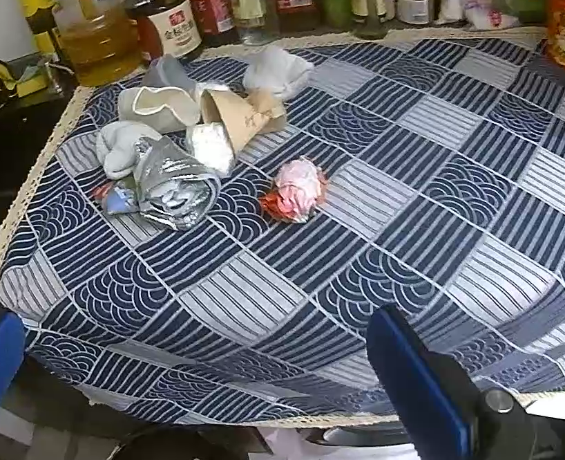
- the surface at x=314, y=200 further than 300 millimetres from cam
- Yes
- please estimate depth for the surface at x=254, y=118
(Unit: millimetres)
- Approximately 409 millimetres.
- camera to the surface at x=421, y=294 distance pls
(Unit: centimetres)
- About 32.1 centimetres from the camera.
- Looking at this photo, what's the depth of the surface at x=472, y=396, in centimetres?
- Around 8.5 centimetres.
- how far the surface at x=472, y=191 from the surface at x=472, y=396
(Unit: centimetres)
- Around 33.2 centimetres, point to point.
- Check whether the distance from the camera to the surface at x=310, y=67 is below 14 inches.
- No
